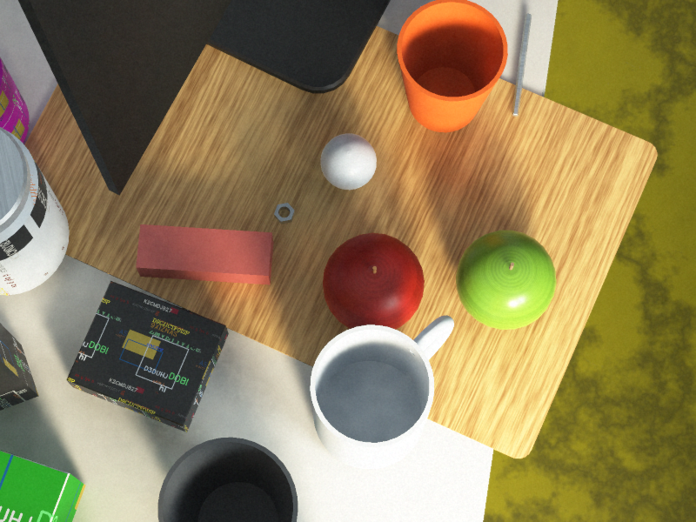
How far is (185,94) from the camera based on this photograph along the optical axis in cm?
112.6

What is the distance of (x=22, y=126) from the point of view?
1.097 metres

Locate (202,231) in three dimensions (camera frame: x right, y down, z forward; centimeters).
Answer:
(-10.1, -2.0, 107.3)

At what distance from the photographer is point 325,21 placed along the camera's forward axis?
1.131 metres

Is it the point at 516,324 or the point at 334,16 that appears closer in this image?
the point at 516,324

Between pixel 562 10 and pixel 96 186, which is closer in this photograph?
pixel 96 186

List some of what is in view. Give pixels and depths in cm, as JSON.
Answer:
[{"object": "box", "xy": [148, 356], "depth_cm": 104.8}, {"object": "mug", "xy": [375, 391], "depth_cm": 106.5}]

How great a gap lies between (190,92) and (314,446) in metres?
0.275

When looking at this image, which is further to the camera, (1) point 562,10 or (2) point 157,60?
(1) point 562,10

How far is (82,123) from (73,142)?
236 millimetres

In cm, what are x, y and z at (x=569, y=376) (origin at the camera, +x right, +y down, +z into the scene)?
(26.9, 14.0, 187.5)

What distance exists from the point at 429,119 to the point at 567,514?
867 mm

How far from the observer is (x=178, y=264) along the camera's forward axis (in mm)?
1066

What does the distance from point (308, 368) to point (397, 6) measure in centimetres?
28.1

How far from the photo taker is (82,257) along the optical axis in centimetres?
109.4

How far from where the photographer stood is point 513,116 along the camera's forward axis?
112.3 centimetres

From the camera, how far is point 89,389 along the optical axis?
41.07 inches

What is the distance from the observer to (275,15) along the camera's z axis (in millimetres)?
1132
